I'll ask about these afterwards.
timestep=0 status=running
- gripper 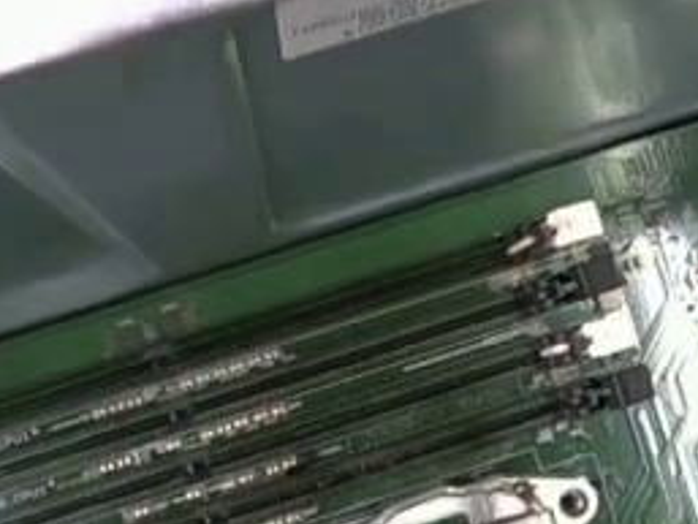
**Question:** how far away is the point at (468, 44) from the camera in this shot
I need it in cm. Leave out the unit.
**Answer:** 12.2

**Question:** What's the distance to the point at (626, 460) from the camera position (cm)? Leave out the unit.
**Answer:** 20.4

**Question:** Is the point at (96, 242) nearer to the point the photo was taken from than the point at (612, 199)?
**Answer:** yes

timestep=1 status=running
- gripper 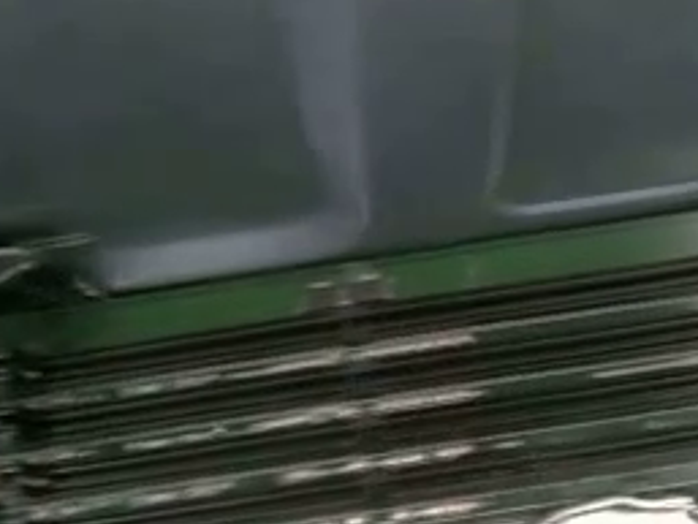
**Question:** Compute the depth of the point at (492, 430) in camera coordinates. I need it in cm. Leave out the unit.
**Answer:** 19.2

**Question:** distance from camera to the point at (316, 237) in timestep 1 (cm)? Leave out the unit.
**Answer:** 19.8

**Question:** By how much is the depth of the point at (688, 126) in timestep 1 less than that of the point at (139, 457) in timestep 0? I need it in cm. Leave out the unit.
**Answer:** 2.6

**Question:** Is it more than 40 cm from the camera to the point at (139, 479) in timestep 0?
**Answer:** no

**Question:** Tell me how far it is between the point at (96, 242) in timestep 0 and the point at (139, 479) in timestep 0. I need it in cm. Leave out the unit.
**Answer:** 5.8

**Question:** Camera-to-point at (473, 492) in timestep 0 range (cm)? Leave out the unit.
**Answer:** 19.8

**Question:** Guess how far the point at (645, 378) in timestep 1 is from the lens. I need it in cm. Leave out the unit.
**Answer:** 19.2

